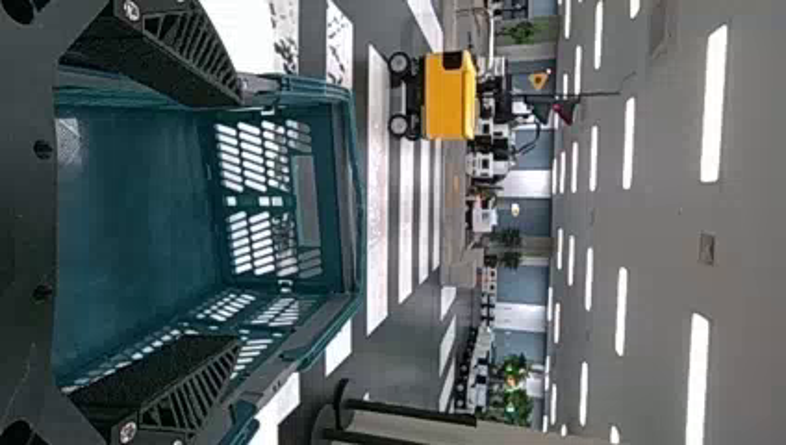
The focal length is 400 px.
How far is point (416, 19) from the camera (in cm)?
441.7
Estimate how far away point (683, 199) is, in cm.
386.8
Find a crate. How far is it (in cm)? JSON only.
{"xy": [212, 238], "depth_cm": 40.4}
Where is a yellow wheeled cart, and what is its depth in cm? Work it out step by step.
Location: (438, 76)
Opposite edges: (431, 55), (433, 139)
Size in the image = sqrt((433 - 431)**2 + (139 - 55)**2) = 84 px
Physical size ~ 69.4 cm
Depth = focal length * physical size / size in the image = 400 * 69.4 / 84 = 330.5 cm
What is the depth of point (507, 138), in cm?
939.3
